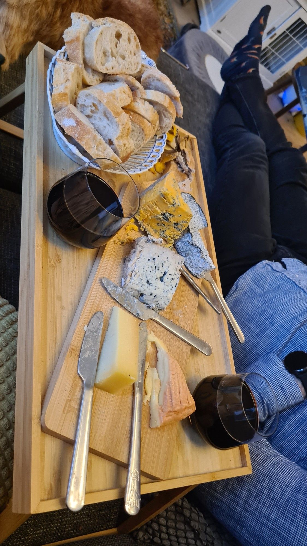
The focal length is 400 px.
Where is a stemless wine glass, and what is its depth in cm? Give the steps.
Pixel: (92, 203)
Edges: (54, 230), (130, 175)
Apparent size = √((130 − 54)² + (230 − 175)²) = 94 px
Physical size ≈ 10.2 cm
Depth = focal length × physical size / apparent size = 400 × 10.2 / 94 = 43.4 cm
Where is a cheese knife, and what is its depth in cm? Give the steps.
Pixel: (84, 412)
Edges: (74, 510), (99, 310)
Apparent size = √((99 − 74)² + (510 − 310)²) = 202 px
Physical size ≈ 19.8 cm
Depth = focal length × physical size / apparent size = 400 × 19.8 / 202 = 39.2 cm
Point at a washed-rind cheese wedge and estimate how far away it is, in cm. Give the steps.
Pixel: (167, 388)
Edges: (152, 333), (171, 421)
Apparent size = √((171 − 152)² + (421 − 333)²) = 90 px
Physical size ≈ 10.5 cm
Depth = focal length × physical size / apparent size = 400 × 10.5 / 90 = 46.7 cm
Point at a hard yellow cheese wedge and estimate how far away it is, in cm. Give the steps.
Pixel: (119, 352)
Edges: (111, 393), (124, 311)
Apparent size = √((124 − 111)² + (393 − 311)²) = 83 px
Physical size ≈ 8.7 cm
Depth = focal length × physical size / apparent size = 400 × 8.7 / 83 = 41.9 cm
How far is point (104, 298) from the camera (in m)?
0.467
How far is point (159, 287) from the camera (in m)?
0.495
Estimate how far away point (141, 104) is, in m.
0.525
